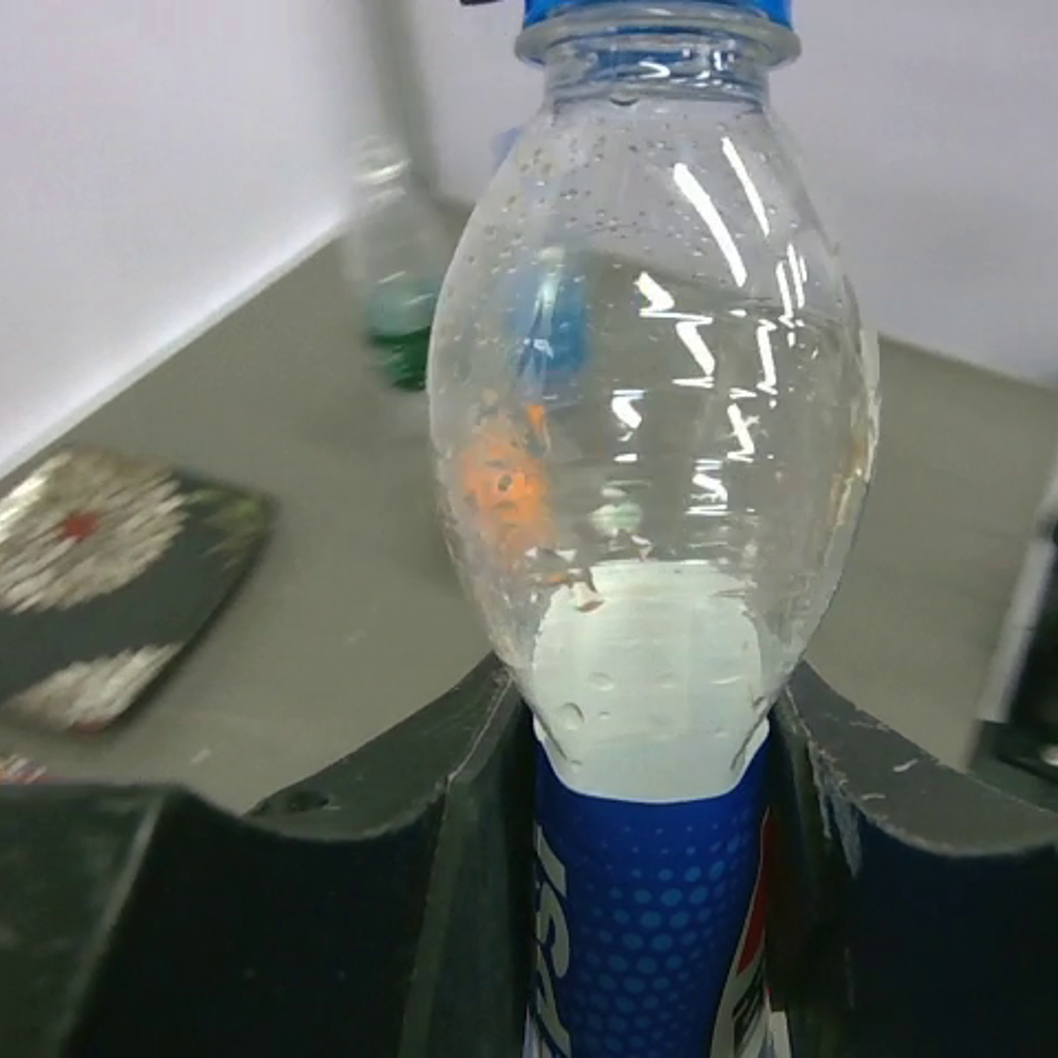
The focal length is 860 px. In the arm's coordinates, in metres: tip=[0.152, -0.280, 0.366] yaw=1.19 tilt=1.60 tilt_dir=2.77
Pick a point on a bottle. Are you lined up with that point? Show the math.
Bottle: at (657, 397)
Going straight down, the gripper lands at: (647, 641)
Error right in the picture ~ 0.001 m
Error up in the picture ~ -0.017 m (as if seen from straight overhead; perspective puts the point's pixel above the landing spot)
Picture right, in the arm's axes = (cos(yaw), sin(yaw)) = (cos(1.19), sin(1.19)) = (0.372, 0.928)
Picture up, in the arm's axes = (-sin(yaw), cos(yaw)) = (-0.928, 0.372)
Move = error right * picture right + error up * picture up = 0.001 * (0.372, 0.928) + (-0.017) * (-0.928, 0.372) = (0.016, -0.005) m
New position = tip + move = (0.152, -0.280) + (0.016, -0.005) = (0.168, -0.285) m
Distance to move = sqrt(0.016**2 + (-0.005)**2) = 0.017 m
Lined up (within 0.02 m)? 0.017 < 0.02, so yes
